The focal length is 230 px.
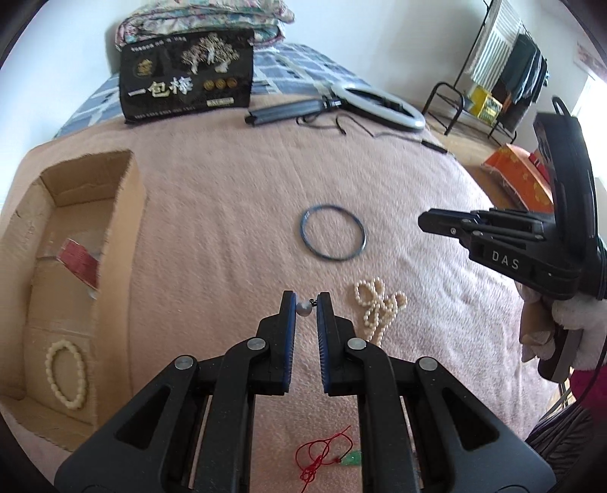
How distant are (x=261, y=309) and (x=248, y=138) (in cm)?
24.4

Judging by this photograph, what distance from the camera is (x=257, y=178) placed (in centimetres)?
26.4

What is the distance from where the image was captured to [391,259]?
23.5 centimetres

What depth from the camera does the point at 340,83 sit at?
508mm

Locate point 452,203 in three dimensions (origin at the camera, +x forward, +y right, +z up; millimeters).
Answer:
(328, 244, 59)

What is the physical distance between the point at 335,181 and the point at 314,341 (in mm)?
196

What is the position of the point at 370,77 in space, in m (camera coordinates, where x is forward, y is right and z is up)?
(1.464, 0.520, 1.263)

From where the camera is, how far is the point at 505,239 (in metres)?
0.108

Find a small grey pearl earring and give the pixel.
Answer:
[304,308]

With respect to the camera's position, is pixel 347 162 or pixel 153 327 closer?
pixel 153 327

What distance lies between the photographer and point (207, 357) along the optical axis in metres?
0.148

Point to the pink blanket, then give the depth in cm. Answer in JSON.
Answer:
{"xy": [228, 227], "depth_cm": 21.7}

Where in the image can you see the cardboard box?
(76,265)

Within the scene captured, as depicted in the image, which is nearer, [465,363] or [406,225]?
[465,363]

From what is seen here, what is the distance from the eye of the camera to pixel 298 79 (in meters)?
0.567

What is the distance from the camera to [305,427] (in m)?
0.131

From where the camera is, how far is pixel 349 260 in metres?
0.225

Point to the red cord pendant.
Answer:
[326,457]

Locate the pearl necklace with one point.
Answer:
(378, 309)

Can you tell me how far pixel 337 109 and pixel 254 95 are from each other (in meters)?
0.173

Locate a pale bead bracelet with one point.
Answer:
[66,374]

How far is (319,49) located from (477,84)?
1.437 m

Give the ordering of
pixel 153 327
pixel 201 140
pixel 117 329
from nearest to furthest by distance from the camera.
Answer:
pixel 117 329, pixel 153 327, pixel 201 140
